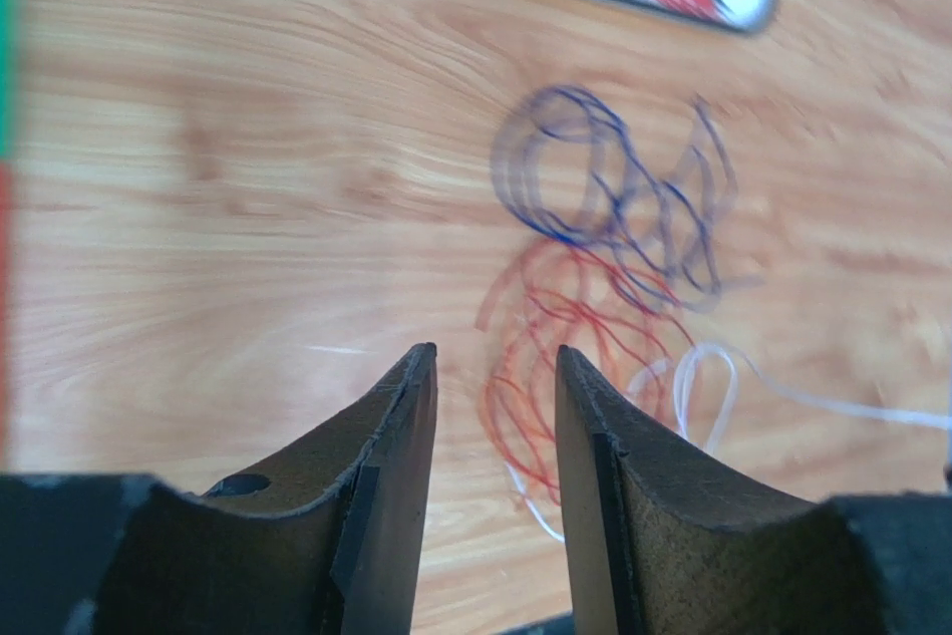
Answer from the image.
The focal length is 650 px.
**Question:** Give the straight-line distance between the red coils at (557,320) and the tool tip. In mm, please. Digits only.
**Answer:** 281

